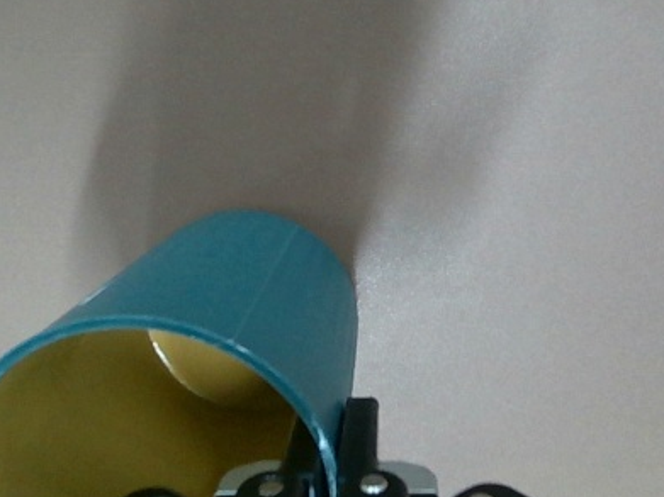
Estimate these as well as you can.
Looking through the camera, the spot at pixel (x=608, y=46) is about 200 mm away.
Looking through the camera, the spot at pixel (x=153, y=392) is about 205 mm away.
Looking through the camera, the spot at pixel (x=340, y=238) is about 222 mm away.
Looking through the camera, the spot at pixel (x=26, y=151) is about 216 mm away.
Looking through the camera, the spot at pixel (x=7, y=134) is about 215 mm away.
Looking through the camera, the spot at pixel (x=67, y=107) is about 211 mm away.
